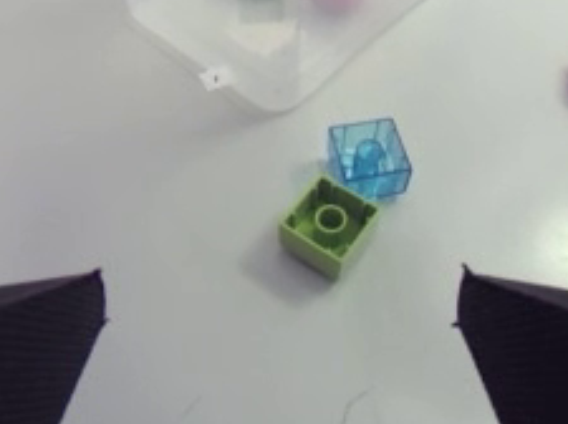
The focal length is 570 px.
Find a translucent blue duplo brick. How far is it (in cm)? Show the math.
Pixel: (367, 157)
Edge pixels: (332, 165), (407, 155)
Apparent span = √((407 − 332)² + (165 − 155)²) = 76 px
Real span ≈ 3.6 cm
Distance from the camera = focal length × real span ÷ apparent span = 570 × 3.6 ÷ 76 = 27.0 cm
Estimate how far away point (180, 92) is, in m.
0.313
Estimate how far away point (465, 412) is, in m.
0.204
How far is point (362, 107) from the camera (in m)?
0.304
